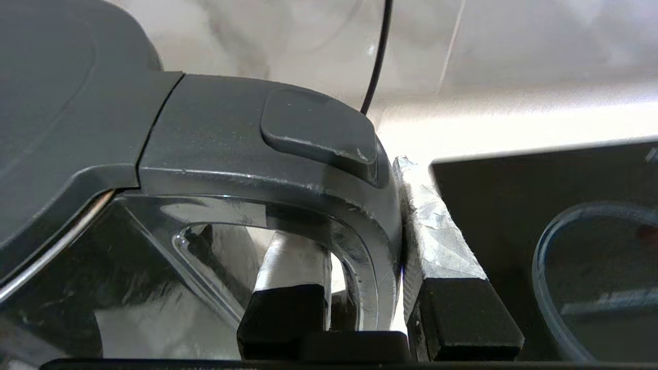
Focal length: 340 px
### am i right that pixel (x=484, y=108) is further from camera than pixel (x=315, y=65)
yep

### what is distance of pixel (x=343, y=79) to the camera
roughly 37.2 cm

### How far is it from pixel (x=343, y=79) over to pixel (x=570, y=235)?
roughly 28.9 cm

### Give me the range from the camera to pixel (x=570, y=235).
roughly 34.0 cm

